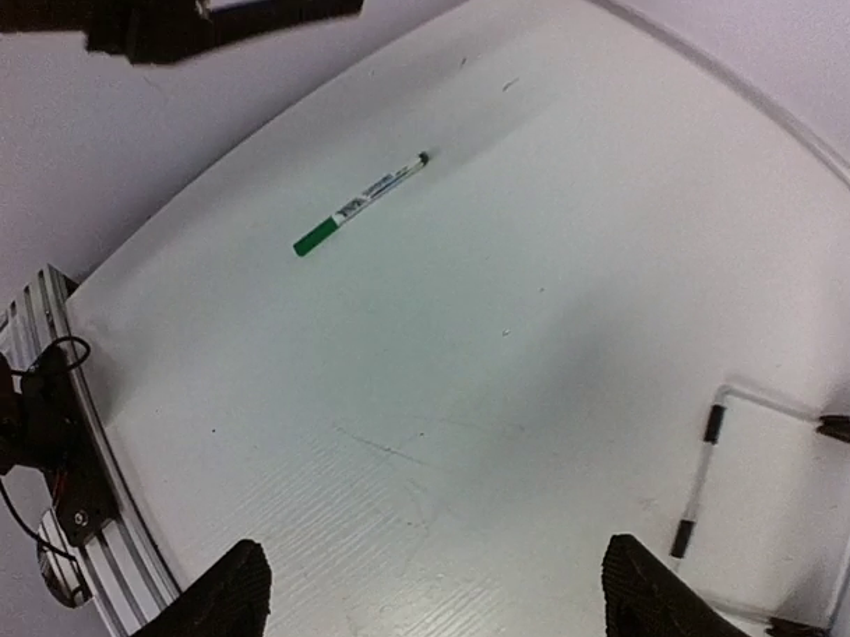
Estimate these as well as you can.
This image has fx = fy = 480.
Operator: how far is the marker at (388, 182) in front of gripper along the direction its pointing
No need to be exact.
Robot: 36 cm
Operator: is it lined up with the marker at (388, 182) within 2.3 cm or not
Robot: No
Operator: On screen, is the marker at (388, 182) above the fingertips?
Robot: Yes
